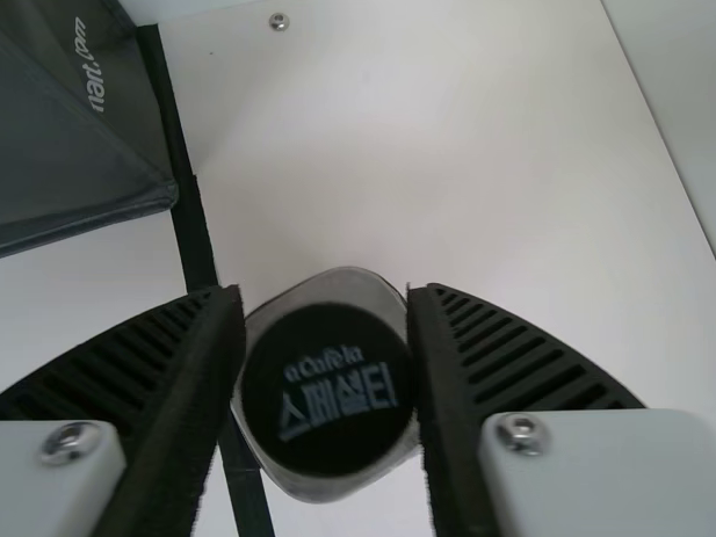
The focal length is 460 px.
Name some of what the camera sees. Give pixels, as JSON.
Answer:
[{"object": "cap", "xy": [327, 391]}]

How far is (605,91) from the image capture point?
0.306 metres

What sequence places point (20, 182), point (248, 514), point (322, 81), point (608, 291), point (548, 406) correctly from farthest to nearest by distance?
point (322, 81) > point (608, 291) > point (248, 514) > point (20, 182) > point (548, 406)

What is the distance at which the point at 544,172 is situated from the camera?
292 mm

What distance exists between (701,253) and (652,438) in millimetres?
287

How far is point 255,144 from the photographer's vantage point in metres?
0.288

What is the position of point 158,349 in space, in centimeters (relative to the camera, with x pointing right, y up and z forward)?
(-4.0, -1.6, 9.1)

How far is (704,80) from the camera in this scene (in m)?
0.265

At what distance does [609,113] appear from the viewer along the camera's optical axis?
0.303 metres

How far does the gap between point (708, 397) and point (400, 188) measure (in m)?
0.222

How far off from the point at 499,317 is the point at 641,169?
262 mm

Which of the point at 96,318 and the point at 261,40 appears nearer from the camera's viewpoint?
the point at 96,318

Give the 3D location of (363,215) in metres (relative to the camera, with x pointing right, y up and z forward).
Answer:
(0.004, 0.033, 0.281)

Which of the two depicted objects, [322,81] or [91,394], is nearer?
[91,394]

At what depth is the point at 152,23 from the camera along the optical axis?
11.92 inches

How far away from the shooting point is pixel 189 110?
292 mm

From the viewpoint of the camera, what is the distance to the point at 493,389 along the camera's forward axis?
0.257 ft

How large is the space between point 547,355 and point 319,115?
0.247 m
